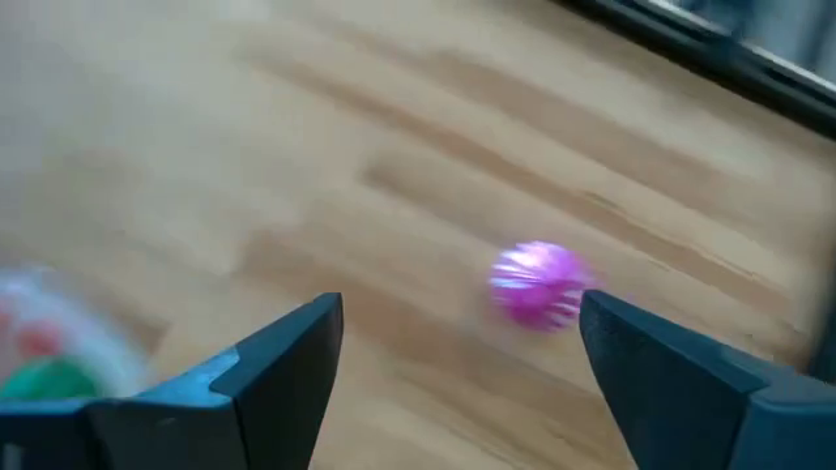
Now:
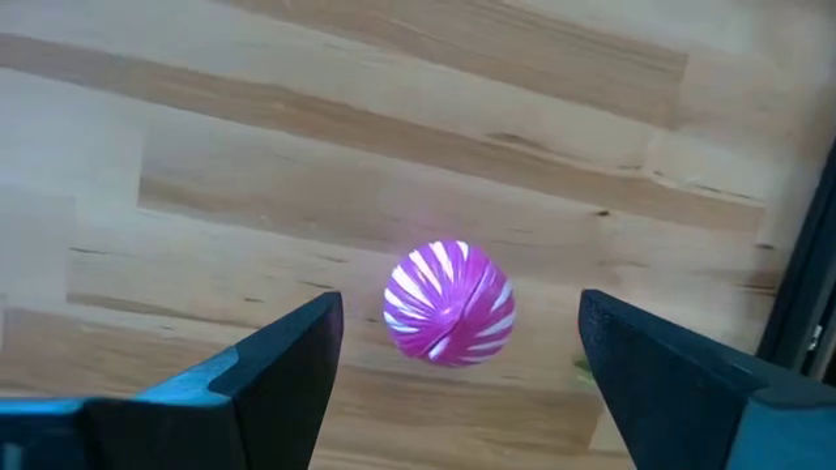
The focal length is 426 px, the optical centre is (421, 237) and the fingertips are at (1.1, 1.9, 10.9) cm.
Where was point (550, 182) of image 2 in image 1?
[622, 232]
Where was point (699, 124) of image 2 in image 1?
[732, 220]
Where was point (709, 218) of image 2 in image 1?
[741, 291]
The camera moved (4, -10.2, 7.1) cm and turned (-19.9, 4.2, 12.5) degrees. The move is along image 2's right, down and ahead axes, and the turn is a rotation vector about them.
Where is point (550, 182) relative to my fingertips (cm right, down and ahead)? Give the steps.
Match in image 1: (622, 232)
Lens distortion: small
Corrected for the turn = (622, 232) rotated by (19.9, -4.2, -12.5) degrees = (577, 37)
Disparity in y = 37 - 182 = -145 px
Pixels from centre = 37 - 237 = -200 px
Depth = (focal length * move down - pixels from centre * move ahead) / disparity = (426 * (-10.2) - (-200) * 7.1) / (-145) = (-4345.2 - (-1420)) / (-145) = -2925.2 / (-145) = 20.2 cm
Right of the camera = (x - centre x) * depth / focal length = (550 - 421) * 20.2 / 426 = 6.1 cm
Down from the camera = (y - centre y) * depth / focal length = (182 - 237) * 20.2 / 426 = -2.6 cm
From the fingertips = (right, down, depth) - fingertips = (6.1, -2.6, 20.2) - (1.1, 1.9, 10.9) = (5.0, -4.5, 9.3) cm
Between the fingers? no
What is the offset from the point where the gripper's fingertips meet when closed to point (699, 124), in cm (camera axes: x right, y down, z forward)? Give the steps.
Match in image 1: (732, 220)
Lens distortion: small
Corrected for the turn = (732, 220) rotated by (19.9, -4.2, -12.5) degrees = (688, -1)
Disparity in y = -1 - 124 = -125 px
Pixels from centre = -1 - 237 = -238 px
Depth = (focal length * move down - pixels from centre * move ahead) / disparity = (426 * (-10.2) - (-238) * 7.1) / (-125) = (-4345.2 - (-1689.8)) / (-125) = -2655.4 / (-125) = 21.2 cm
Right of the camera = (x - centre x) * depth / focal length = (699 - 421) * 21.2 / 426 = 13.8 cm
Down from the camera = (y - centre y) * depth / focal length = (124 - 237) * 21.2 / 426 = -5.6 cm
From the fingertips = (right, down, depth) - fingertips = (13.8, -5.6, 21.2) - (1.1, 1.9, 10.9) = (12.7, -7.5, 10.3) cm
Between the fingers? no
